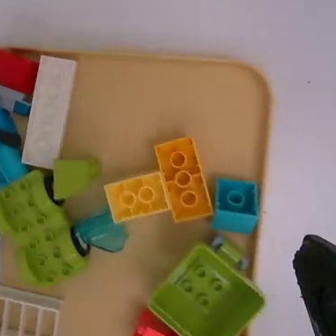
depth reading for the small teal block at (x=236, y=205) (centimetres): 28
gripper lateral delta to the small teal block at (x=236, y=205) (centimetres): right 9
L/R of the long white block at (x=49, y=113) w.r.t. gripper: left
the long white block at (x=49, y=113) offset from the jaw tips along pointing direction (centimetres): 21
